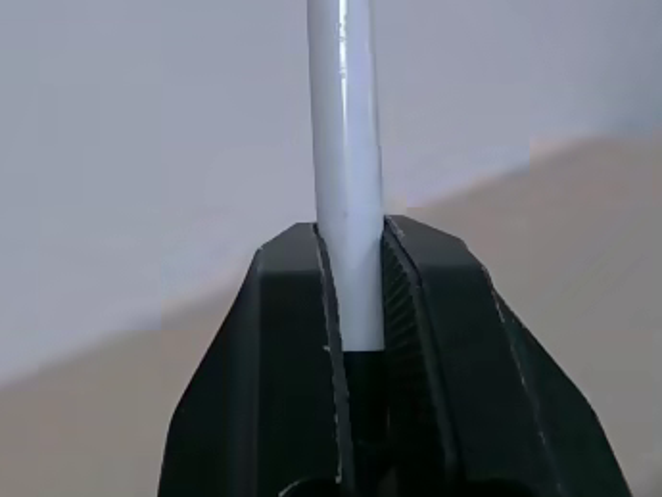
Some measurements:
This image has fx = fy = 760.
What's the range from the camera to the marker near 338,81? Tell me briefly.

The depth of the marker near 338,81 is 9.4 centimeters.

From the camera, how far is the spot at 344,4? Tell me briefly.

The spot at 344,4 is at a depth of 9.5 centimeters.

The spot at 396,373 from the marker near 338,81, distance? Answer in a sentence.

The direct distance between the spot at 396,373 and the marker near 338,81 works out to 3.7 centimeters.

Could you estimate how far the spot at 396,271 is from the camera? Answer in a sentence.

The camera sees the spot at 396,271 at a depth of 8.1 centimeters.

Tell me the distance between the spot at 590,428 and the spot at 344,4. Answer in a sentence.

Going straight from the spot at 590,428 to the spot at 344,4 covers 5.9 centimeters.

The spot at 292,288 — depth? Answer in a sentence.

The spot at 292,288 lies at roughly 7.4 centimeters from the camera.

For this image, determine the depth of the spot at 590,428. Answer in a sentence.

Measured from the camera, the spot at 590,428 is 6.4 centimeters away.

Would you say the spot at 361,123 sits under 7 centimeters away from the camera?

no

